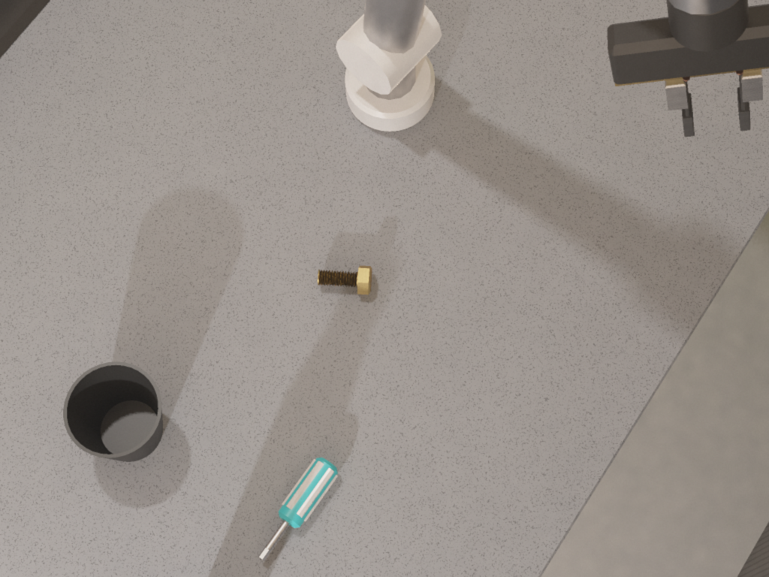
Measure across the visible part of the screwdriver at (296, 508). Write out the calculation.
Real size: about 10.2 cm
Opposite edges: (261, 558), (329, 462)
Size in the image = sqrt((329 - 261)^2 + (558 - 462)^2) = 118 px
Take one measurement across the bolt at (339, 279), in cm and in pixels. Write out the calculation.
Real size: about 5.1 cm
Opposite edges: (318, 279), (371, 279)
Size in the image = 371 - 318 = 53 px
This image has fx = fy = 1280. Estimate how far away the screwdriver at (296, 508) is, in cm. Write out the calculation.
Depth = focal length * real size / size in the image = 1280 * 10.2 / 118 = 110.6 cm
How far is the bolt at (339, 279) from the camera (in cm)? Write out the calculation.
Depth = focal length * real size / size in the image = 1280 * 5.1 / 53 = 123.2 cm
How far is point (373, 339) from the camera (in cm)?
120.0
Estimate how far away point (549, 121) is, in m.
1.27
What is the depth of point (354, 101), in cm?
124.8
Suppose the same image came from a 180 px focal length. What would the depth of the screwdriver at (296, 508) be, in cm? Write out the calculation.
Depth = focal length * real size / size in the image = 180 * 10.2 / 118 = 15.6 cm
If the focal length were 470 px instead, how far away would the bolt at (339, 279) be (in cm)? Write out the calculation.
Depth = focal length * real size / size in the image = 470 * 5.1 / 53 = 45.2 cm
